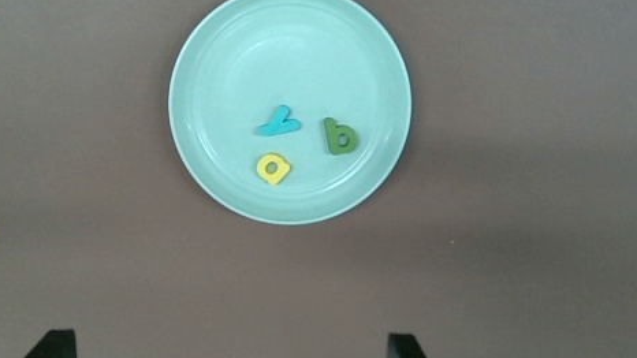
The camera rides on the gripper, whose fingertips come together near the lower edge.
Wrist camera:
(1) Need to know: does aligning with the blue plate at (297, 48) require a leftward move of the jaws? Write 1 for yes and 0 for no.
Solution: 0
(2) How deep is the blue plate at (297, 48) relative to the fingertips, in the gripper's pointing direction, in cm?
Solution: 29.4cm.
